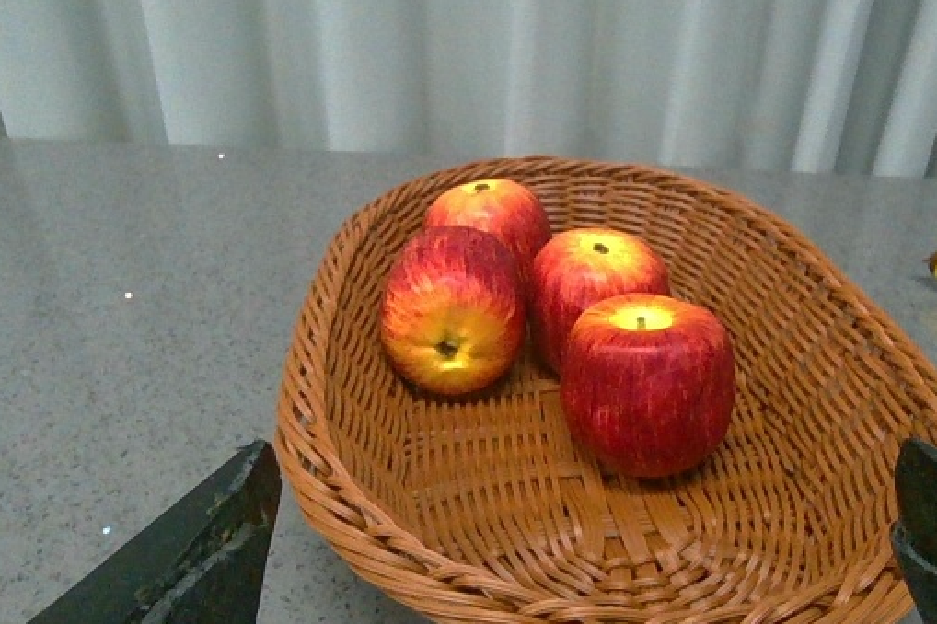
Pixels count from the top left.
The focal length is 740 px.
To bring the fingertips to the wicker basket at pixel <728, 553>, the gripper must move 6.9 centimetres right, 13.8 centimetres down and 10.2 centimetres forward.
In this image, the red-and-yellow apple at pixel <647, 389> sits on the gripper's right.
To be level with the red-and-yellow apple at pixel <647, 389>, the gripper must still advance 13.1 centimetres.
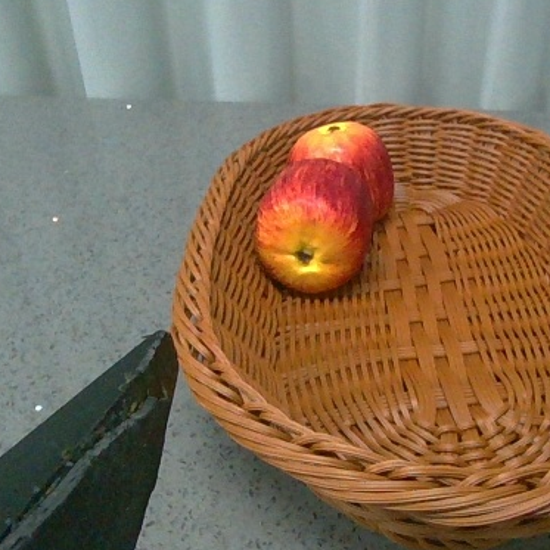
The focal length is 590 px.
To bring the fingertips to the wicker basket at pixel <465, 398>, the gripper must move 3.9 centimetres right, 13.8 centimetres down and 11.5 centimetres forward.
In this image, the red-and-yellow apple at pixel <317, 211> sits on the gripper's left.
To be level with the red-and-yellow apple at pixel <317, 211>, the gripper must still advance 18.7 centimetres.
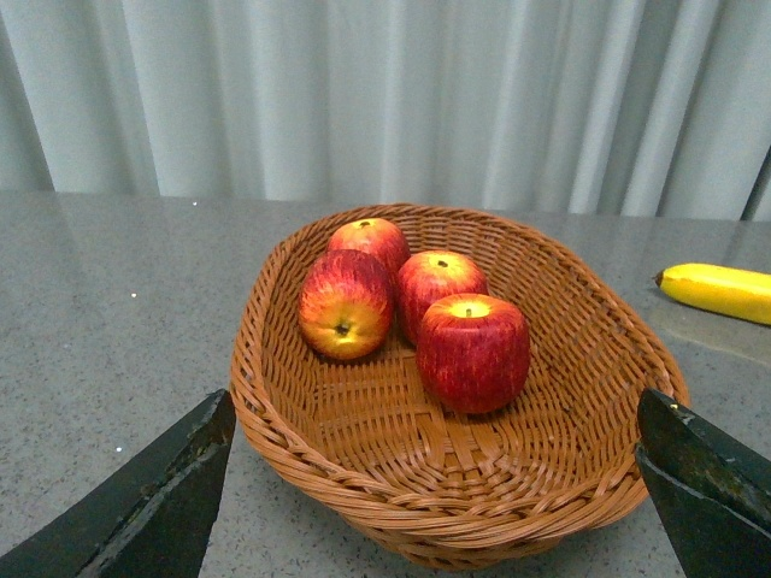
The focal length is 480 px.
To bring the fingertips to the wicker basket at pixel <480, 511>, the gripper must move 2.5 centimetres right, 8.3 centimetres down and 3.3 centimetres forward.
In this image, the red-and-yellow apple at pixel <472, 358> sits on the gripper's right.
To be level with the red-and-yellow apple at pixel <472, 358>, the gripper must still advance 13.1 centimetres.
